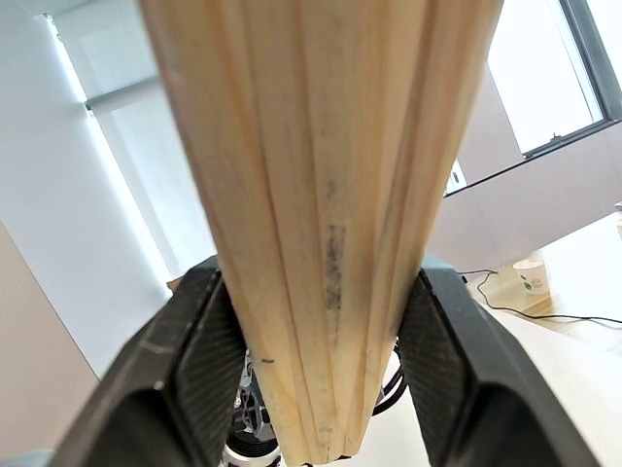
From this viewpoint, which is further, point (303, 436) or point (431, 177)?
point (303, 436)

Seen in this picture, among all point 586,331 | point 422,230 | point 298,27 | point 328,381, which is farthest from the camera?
point 586,331

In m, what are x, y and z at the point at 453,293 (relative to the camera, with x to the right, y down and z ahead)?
(0.029, 0.012, 0.065)

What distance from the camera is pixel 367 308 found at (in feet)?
0.224

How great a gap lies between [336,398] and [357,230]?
59 millimetres

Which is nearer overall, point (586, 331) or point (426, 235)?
point (426, 235)

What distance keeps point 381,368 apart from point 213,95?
0.080 m

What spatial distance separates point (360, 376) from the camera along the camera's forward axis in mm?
84

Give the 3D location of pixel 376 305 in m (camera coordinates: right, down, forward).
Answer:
(0.013, 0.015, 0.068)

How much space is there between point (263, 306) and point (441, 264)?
0.148 feet

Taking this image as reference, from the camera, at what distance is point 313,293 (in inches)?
2.51

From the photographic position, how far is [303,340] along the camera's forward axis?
0.240ft

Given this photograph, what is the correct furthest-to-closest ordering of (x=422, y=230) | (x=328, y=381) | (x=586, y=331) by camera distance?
(x=586, y=331)
(x=328, y=381)
(x=422, y=230)

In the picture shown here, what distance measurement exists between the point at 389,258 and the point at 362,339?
0.025 m

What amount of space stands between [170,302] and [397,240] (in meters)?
0.050

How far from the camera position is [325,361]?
0.078 metres

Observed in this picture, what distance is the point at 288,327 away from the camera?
0.070 m

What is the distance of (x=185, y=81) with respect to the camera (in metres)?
0.045

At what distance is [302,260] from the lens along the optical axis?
5.9 centimetres

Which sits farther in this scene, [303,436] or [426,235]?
[303,436]

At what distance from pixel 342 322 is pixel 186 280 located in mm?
38

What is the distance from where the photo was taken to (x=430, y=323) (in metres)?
0.063

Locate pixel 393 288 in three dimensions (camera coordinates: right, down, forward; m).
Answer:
(0.017, 0.011, 0.067)
